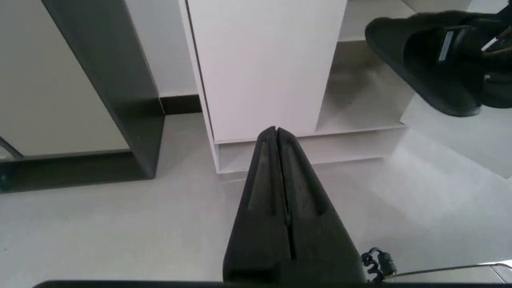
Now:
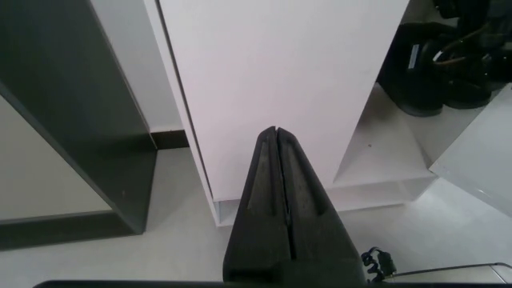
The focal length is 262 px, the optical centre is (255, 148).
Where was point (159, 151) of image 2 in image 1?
[166, 116]
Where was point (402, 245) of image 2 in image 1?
[379, 190]
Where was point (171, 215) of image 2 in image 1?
[178, 166]
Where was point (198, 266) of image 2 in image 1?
[201, 204]
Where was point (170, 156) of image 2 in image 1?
[176, 121]
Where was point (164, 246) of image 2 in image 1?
[172, 190]
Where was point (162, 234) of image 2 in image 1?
[170, 180]
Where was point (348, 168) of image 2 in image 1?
[330, 120]
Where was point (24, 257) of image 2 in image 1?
[53, 197]
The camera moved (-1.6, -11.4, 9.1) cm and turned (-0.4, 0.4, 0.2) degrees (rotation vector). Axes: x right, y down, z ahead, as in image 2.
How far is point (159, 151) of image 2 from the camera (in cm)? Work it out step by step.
In image 1: (166, 116)
Lens distortion: small
With the camera's turn undone = (166, 116) rotated by (0.4, -0.4, -0.2) degrees = (164, 114)
Disparity in y = 114 - 151 = -37 px
Pixels from centre = 114 - 148 = -34 px
Depth = (focal length * move down - pixels from centre * move ahead) / disparity = (262 * (-11.4) - (-34) * 9.1) / (-37) = (-2986.8 - (-309.4)) / (-37) = -2677.4 / (-37) = 72.4 cm
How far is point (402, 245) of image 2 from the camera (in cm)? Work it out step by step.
In image 1: (379, 190)
Lens distortion: small
With the camera's turn undone = (379, 190) rotated by (0.4, -0.4, -0.2) degrees = (377, 188)
Disparity in y = 188 - 245 = -57 px
Pixels from centre = 188 - 148 = 40 px
Depth = (focal length * move down - pixels from centre * move ahead) / disparity = (262 * (-11.4) - 40 * 9.1) / (-57) = (-2986.8 - 364) / (-57) = -3350.8 / (-57) = 58.8 cm
